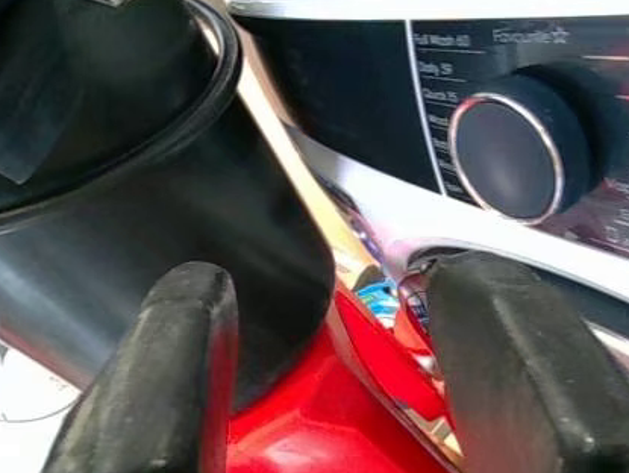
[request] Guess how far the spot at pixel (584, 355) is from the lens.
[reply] The camera is 67 mm from the spot at pixel (584, 355).
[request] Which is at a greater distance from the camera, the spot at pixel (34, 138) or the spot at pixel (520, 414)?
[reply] The spot at pixel (34, 138) is deeper.
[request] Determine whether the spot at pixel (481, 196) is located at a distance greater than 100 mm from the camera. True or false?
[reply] True.
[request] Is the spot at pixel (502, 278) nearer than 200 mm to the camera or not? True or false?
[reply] True.
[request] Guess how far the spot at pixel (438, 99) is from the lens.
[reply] I'd say 270 mm.
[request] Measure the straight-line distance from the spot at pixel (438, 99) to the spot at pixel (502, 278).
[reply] That's roughly 201 mm.
